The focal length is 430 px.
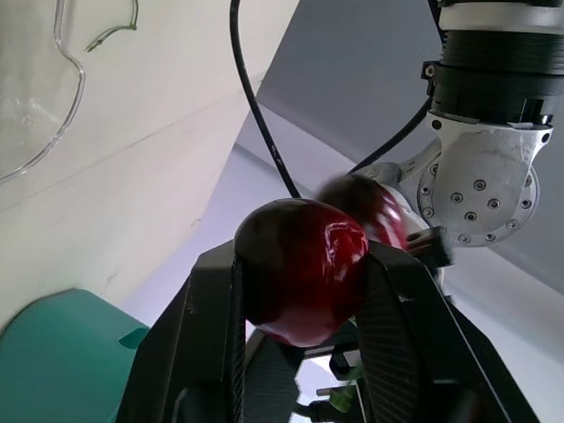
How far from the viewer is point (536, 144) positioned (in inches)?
8.15

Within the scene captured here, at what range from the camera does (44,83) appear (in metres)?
0.271

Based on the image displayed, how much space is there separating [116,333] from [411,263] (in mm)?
431

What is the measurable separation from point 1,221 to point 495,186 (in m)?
0.331

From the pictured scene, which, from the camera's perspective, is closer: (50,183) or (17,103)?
(17,103)

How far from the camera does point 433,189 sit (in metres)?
0.217

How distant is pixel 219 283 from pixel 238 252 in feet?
0.052

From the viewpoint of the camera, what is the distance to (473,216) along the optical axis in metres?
0.220

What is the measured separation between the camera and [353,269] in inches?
3.41

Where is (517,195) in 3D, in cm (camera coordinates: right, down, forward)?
(11.5, -0.8, 21.0)

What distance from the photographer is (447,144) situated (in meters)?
0.216

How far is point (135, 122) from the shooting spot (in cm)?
41.1

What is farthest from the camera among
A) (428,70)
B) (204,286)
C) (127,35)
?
(127,35)

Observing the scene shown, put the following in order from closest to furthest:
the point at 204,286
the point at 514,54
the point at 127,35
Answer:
the point at 204,286, the point at 514,54, the point at 127,35

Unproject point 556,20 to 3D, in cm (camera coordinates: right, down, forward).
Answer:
(12.0, -8.4, 19.1)

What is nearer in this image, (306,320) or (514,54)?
(306,320)

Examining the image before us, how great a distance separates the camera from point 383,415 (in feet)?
0.244

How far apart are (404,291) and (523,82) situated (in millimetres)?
174

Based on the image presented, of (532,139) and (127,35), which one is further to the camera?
(127,35)

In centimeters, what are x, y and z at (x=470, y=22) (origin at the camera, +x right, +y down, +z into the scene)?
(8.9, -9.0, 20.5)

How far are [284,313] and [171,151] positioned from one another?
0.483 meters

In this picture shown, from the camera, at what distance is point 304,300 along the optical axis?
3.29 inches

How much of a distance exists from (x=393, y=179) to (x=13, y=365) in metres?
0.407
